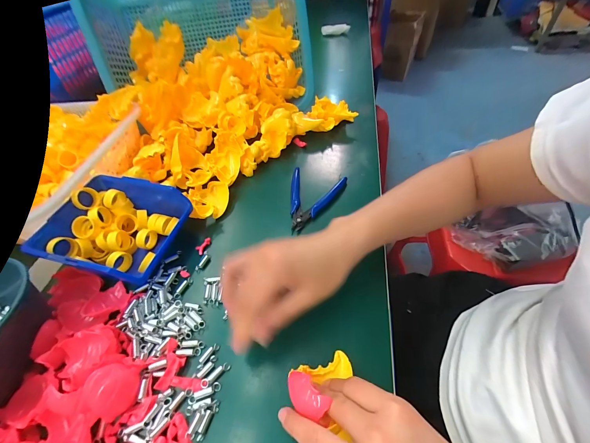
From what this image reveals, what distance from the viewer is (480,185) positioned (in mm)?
301

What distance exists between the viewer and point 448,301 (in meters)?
0.376

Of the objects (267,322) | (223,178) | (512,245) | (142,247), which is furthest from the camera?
(512,245)

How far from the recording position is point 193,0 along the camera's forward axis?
0.481 m

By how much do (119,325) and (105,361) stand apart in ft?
0.159

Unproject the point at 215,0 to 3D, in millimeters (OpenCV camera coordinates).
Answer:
(-144, -400, 484)

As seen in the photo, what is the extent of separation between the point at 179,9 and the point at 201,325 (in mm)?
546

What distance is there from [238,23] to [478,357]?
25.24 inches

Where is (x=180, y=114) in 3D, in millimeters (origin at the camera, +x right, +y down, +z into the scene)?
(-198, -185, 463)

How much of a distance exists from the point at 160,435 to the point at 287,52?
1.852 ft

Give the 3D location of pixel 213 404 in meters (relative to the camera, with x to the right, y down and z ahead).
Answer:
(-0.071, 0.159, 0.233)

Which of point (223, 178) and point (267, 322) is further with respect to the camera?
point (223, 178)

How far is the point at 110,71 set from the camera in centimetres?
43.5

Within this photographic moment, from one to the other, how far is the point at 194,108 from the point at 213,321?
0.366m

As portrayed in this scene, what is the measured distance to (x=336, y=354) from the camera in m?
0.253

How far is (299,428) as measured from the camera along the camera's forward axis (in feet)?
0.625

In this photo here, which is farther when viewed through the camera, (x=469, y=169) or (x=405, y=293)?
(x=405, y=293)

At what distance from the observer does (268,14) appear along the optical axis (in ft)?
1.569

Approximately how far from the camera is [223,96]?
47.4 centimetres

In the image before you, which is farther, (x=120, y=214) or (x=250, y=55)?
(x=250, y=55)

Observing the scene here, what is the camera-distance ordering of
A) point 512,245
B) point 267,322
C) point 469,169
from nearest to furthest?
point 267,322
point 469,169
point 512,245

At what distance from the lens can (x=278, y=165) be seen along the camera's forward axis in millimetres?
454

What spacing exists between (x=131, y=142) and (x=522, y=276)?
771 millimetres
